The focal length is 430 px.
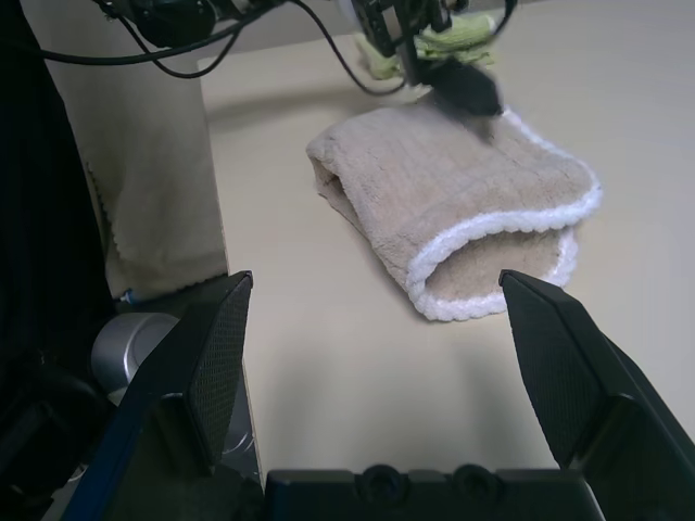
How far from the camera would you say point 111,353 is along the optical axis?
0.38m

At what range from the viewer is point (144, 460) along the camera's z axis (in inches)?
2.70

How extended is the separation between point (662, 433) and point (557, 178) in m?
0.19

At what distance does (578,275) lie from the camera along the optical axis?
0.23 m

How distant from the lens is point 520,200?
221mm

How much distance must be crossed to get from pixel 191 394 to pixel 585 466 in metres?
0.08

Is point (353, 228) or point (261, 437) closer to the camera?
point (261, 437)

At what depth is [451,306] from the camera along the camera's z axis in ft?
0.71

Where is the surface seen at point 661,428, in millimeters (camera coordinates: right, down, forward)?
(52, 27, 69)

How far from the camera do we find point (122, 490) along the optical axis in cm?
6.2

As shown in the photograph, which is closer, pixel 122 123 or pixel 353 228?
pixel 353 228

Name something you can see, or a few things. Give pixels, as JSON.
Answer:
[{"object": "lime-green cloth", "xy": [451, 42]}]

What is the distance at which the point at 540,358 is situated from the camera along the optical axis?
104 mm

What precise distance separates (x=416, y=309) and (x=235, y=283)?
0.13 metres

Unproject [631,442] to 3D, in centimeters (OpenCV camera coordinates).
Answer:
(5.1, 3.2, 7.4)

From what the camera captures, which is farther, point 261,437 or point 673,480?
point 261,437

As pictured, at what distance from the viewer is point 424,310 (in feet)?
0.72
